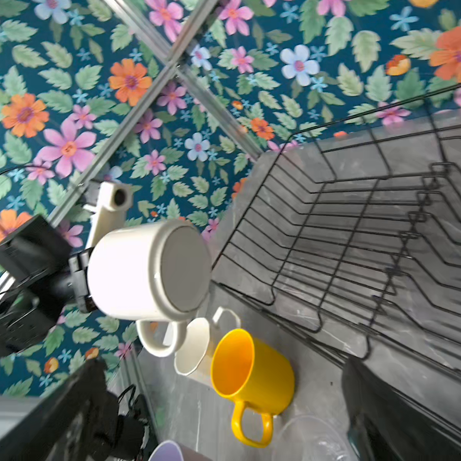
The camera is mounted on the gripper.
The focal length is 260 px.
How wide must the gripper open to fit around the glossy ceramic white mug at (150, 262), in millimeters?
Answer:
about 102mm
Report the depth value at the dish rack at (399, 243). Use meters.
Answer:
about 0.371m
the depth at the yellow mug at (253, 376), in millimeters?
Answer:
about 316mm
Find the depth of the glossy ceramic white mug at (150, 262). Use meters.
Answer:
about 0.191m
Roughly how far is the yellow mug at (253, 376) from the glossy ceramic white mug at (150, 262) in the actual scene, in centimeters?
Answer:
about 21.5cm
